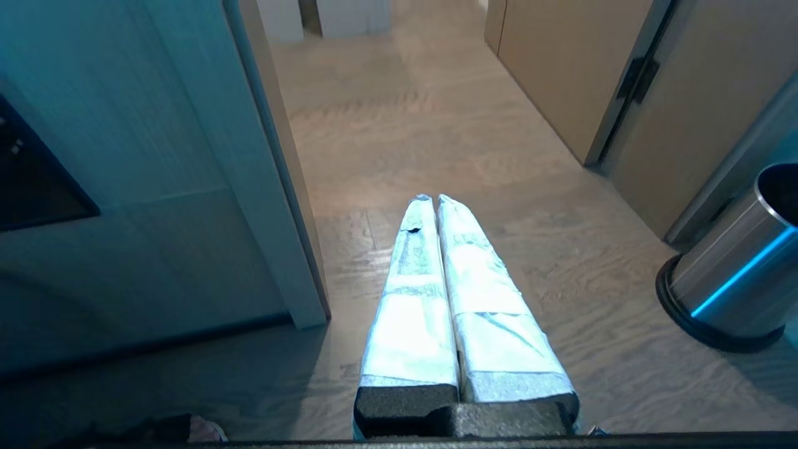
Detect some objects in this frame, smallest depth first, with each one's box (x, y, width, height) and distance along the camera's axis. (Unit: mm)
wooden door: [0, 0, 326, 380]; 423 mm
metal trash can: [656, 163, 142, 189]; 709 mm
wooden door: [607, 0, 191, 238]; 728 mm
black door hinge: [616, 57, 44, 47]; 916 mm
wooden door: [498, 0, 171, 165]; 1102 mm

